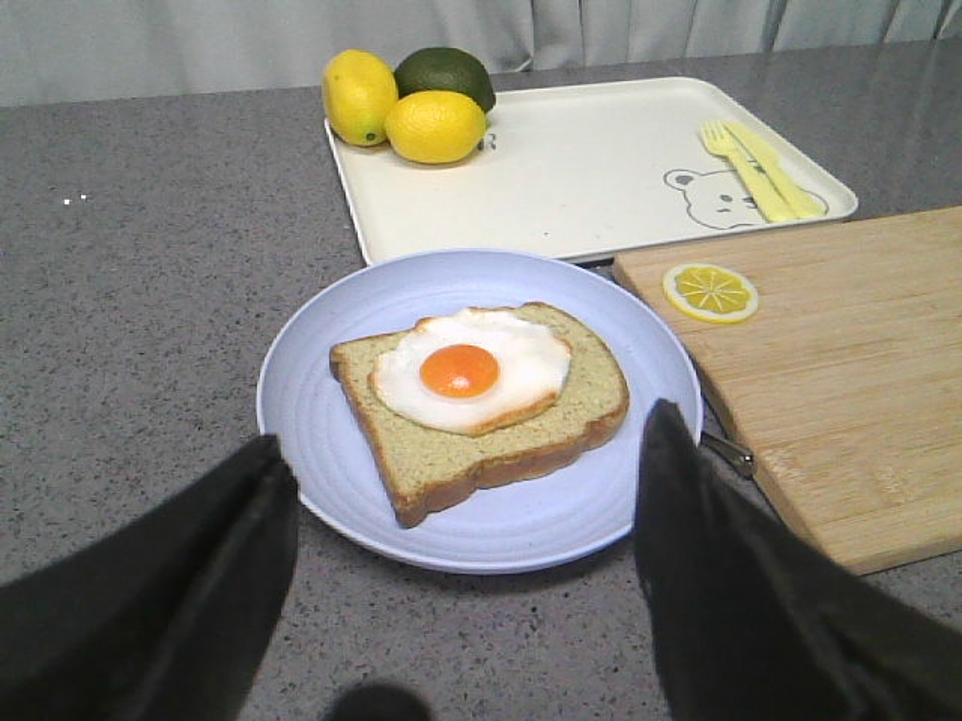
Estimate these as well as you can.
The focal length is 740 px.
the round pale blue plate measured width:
9in
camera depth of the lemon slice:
18in
